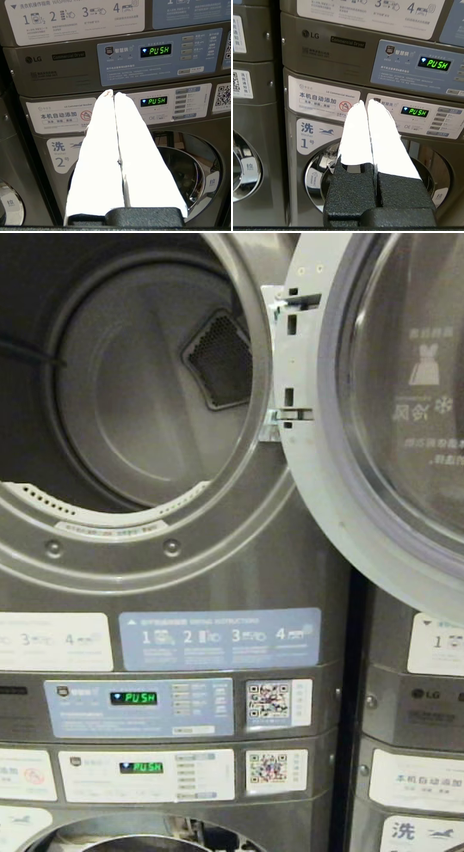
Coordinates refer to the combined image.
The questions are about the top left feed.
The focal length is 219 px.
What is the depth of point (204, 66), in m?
0.52
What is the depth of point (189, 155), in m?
0.69
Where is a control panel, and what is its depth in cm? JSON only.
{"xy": [160, 54], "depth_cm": 49.9}
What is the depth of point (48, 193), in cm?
86.3
